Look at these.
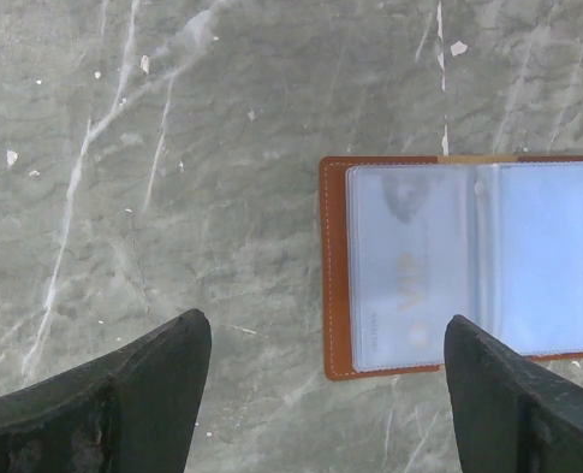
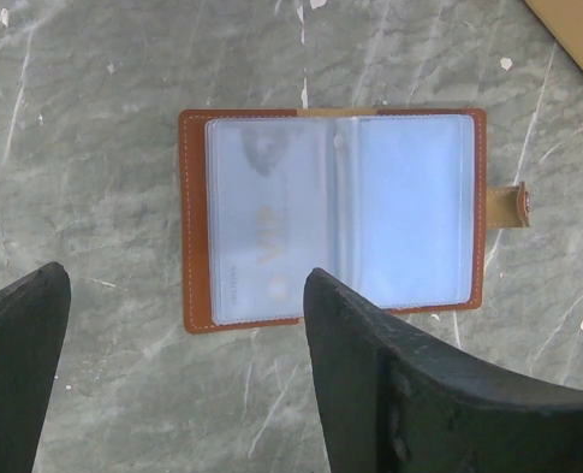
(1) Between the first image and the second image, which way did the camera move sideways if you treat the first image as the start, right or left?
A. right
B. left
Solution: A
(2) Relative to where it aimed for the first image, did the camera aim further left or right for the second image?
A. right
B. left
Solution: A
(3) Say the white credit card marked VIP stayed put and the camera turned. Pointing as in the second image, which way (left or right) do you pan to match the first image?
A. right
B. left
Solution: B
